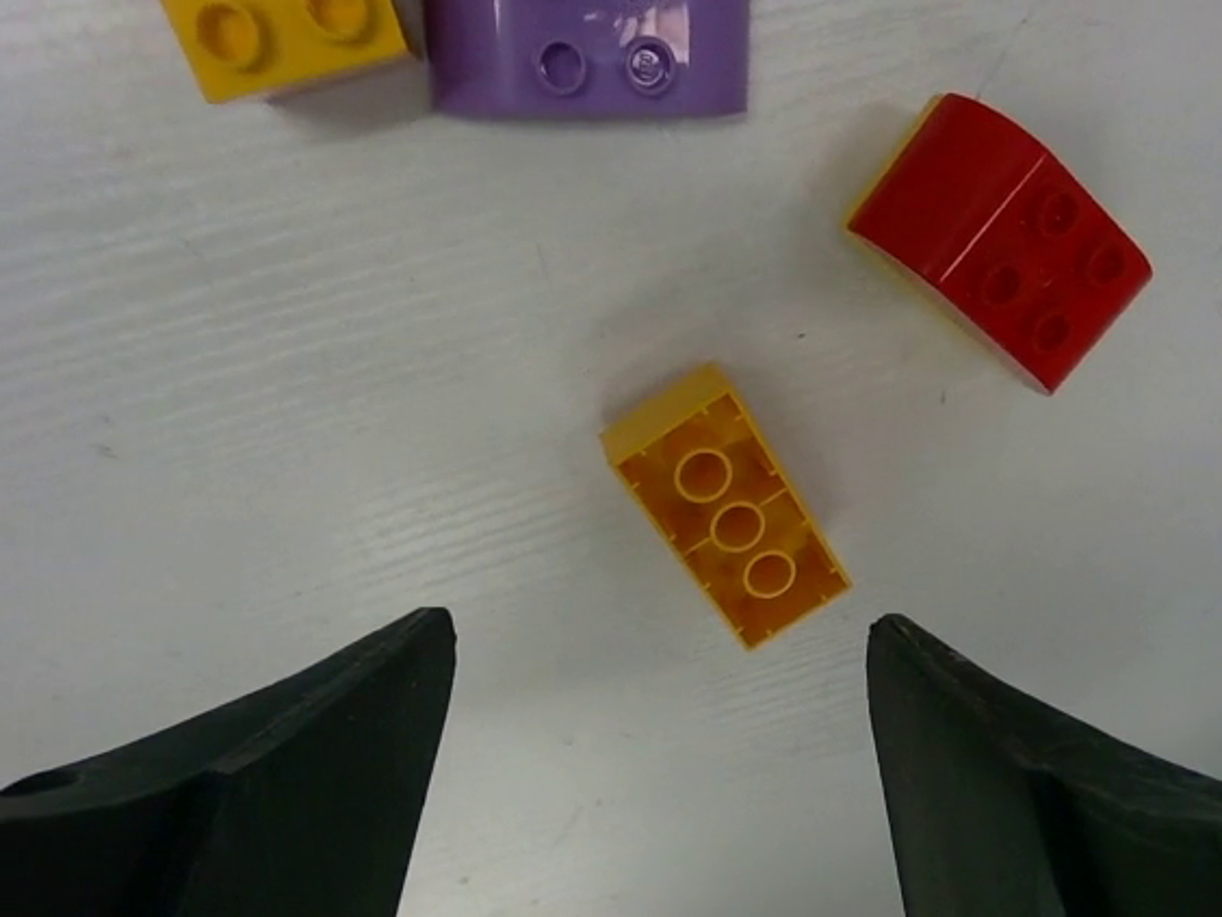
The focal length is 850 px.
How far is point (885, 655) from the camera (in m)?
0.133
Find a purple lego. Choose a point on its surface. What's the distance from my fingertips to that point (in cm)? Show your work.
Where the fingertips would meet: at (653, 630), depth ≈ 14.9 cm
Purple lego: at (512, 59), depth ≈ 14.8 cm
Ahead = object depth - fingertip depth = 14.8 - 14.9 = -0.1 cm
Right of the fingertips ≈ -2.5 cm
Down from the fingertips ≈ -10.0 cm
Straight-line distance = sqrt(ahead^2 + right^2 + down^2) = sqrt((-0.1)^2 + (-2.5)^2 + (-10.0)^2) = 10.3 cm
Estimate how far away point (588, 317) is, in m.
0.188
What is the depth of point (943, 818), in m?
0.103
